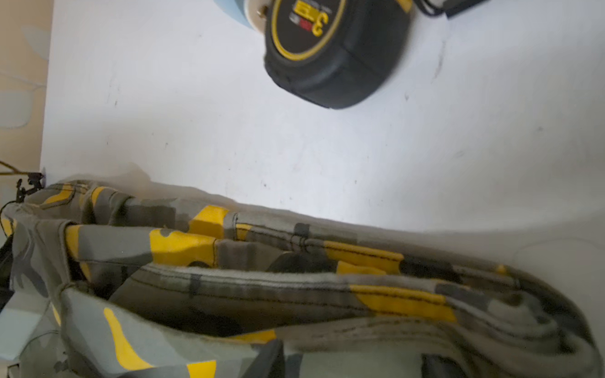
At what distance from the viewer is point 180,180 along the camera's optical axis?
0.250m

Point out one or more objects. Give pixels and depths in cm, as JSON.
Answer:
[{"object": "tape measure", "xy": [331, 18], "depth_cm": 10.8}]

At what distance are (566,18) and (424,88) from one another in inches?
1.92

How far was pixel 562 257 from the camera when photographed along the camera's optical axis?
0.085 meters

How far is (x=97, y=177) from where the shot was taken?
14.93 inches

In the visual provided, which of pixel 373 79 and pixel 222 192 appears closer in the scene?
pixel 373 79

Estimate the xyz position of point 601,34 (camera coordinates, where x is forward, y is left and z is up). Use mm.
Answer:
(78, -89, 44)

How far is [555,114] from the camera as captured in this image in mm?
86

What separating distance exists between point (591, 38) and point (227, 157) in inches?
7.34

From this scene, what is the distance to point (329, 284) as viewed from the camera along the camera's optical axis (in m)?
0.120

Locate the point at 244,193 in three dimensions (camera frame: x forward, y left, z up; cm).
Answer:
(19.4, 3.3, -0.2)

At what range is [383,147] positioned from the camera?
0.128 meters

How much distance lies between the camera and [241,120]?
0.199m

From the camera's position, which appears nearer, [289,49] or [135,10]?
[289,49]

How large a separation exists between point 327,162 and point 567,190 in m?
0.096

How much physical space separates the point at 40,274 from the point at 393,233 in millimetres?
382

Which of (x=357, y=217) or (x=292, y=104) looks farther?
(x=292, y=104)

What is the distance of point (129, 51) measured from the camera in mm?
333
